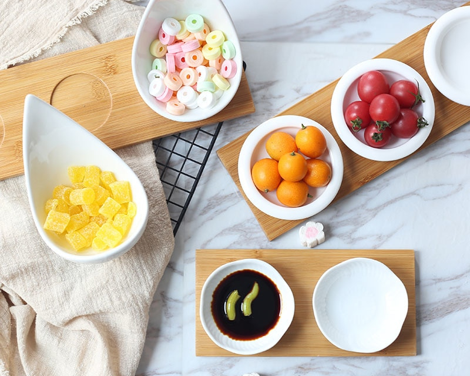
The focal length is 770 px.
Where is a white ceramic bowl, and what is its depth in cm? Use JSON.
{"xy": [52, 172], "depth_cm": 61.0}
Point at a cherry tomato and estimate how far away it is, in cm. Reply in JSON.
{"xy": [407, 124], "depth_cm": 62.0}
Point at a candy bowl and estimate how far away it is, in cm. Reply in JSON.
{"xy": [53, 172], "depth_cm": 61.1}
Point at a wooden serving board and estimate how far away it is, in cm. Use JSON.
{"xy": [303, 295], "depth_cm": 64.9}
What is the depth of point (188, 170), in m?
0.666
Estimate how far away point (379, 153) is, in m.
0.637
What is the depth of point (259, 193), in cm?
63.3
